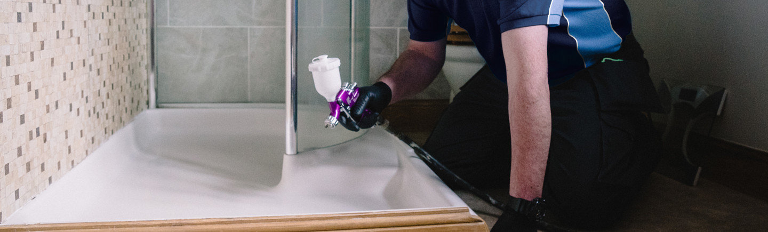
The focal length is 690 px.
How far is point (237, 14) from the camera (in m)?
2.449
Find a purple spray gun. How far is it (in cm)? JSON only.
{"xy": [333, 89], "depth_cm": 151.9}
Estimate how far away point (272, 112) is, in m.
2.426
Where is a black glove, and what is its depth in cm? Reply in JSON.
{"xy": [368, 103], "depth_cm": 171.3}
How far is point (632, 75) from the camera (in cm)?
185.1
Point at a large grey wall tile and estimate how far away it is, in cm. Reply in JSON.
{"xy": [202, 64], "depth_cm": 247.4}
